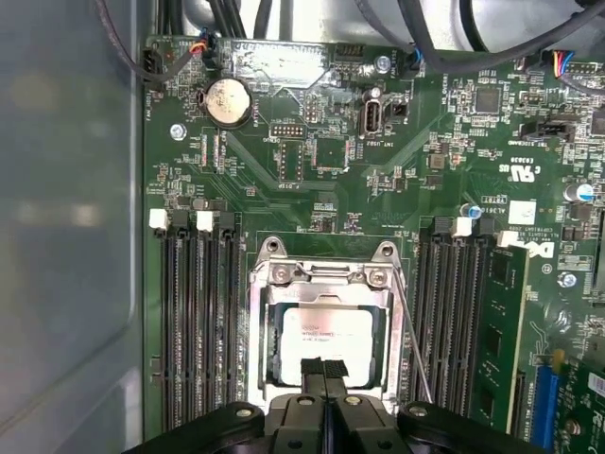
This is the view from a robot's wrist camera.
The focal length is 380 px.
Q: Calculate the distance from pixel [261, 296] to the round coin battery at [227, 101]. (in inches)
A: 3.7 inches.
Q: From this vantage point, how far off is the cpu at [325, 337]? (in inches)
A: 7.2 inches.
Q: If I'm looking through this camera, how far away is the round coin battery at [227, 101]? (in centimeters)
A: 17.2 centimeters.
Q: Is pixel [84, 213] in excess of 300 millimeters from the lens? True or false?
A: False.
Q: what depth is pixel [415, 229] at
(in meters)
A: 0.187 meters.
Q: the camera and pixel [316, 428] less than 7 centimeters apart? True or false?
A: False.
